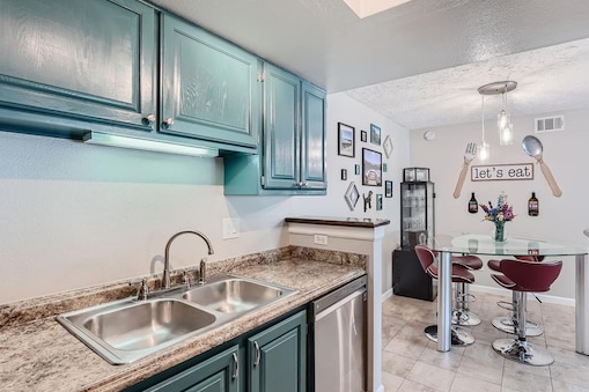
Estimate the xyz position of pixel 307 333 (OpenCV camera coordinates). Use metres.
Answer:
(0.07, 0.72, 1.59)

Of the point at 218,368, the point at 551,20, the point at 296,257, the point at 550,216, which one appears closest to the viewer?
the point at 218,368

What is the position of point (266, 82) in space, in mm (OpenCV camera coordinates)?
(-163, -692, 1889)

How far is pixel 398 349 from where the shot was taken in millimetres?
2731

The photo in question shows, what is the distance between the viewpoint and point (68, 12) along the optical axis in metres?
1.13

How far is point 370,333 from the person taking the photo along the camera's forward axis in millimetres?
2012

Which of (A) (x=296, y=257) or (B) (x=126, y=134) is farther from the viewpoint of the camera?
(A) (x=296, y=257)

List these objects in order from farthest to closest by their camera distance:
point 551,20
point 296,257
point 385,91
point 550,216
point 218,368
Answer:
point 550,216
point 385,91
point 296,257
point 551,20
point 218,368

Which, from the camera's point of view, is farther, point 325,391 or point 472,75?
point 472,75

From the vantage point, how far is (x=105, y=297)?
1.44 metres

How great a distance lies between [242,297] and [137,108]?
110 centimetres

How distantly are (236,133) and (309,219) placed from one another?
950 millimetres

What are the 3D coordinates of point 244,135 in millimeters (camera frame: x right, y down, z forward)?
(-273, -337, 1740)

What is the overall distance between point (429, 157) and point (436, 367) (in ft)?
10.4

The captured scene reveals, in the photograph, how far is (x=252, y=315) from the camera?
1.27m

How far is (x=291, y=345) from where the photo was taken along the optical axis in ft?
4.83

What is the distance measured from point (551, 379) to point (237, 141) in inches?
115

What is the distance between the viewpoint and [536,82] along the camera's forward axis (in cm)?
283

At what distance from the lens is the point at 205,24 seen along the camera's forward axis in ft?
5.02

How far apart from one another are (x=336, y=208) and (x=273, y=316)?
6.22 feet

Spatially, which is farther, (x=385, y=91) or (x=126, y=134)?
(x=385, y=91)

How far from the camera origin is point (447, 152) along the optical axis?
453 cm

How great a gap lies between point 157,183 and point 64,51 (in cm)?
71
